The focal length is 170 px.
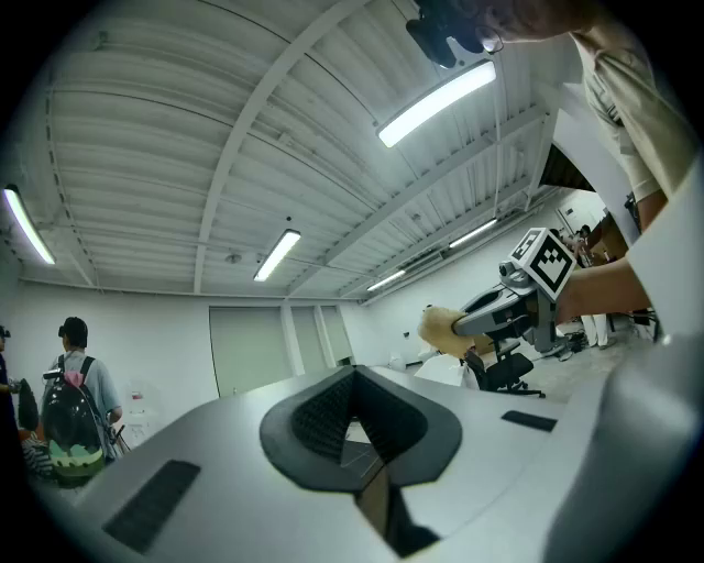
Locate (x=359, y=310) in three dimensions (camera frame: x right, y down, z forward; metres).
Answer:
(0.255, 0.985, 5.732)

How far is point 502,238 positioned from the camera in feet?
12.054

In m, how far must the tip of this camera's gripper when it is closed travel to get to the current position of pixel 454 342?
0.205

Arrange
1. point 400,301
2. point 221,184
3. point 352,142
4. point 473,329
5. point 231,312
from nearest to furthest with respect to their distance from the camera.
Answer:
point 473,329, point 221,184, point 352,142, point 231,312, point 400,301

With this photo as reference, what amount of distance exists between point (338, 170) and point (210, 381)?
3564mm

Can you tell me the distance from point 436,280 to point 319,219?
161.23 inches

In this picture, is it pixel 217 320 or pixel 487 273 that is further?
pixel 487 273

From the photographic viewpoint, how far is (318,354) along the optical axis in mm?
3910

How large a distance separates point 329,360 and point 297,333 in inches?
41.23

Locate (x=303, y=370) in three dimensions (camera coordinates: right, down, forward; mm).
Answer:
(-1067, 1921, 3317)

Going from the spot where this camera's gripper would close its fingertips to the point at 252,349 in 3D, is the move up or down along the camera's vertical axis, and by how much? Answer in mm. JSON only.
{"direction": "down", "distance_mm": 1261}

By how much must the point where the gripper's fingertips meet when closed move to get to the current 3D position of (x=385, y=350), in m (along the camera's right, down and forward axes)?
(1.207, 2.395, 5.571)

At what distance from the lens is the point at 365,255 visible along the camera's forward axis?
11.535 ft

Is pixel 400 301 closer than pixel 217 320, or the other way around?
pixel 217 320

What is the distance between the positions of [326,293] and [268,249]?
2.519 metres

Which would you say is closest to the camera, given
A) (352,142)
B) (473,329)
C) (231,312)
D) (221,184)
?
(473,329)

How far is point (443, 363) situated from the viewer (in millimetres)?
2129

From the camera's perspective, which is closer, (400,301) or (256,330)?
(256,330)

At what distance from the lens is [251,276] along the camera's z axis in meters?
2.806

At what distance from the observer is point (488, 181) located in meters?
2.197

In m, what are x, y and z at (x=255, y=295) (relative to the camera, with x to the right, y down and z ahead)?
(-1.985, 0.264, 3.154)

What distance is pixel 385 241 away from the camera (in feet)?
10.488

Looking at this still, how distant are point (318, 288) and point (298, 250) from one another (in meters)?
1.834

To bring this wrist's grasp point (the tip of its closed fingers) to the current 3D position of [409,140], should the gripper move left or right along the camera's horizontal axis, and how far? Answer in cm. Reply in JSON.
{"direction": "right", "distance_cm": 59.7}

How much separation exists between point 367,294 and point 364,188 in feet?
13.715

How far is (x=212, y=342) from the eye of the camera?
2352 mm

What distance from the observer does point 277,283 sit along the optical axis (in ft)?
11.048
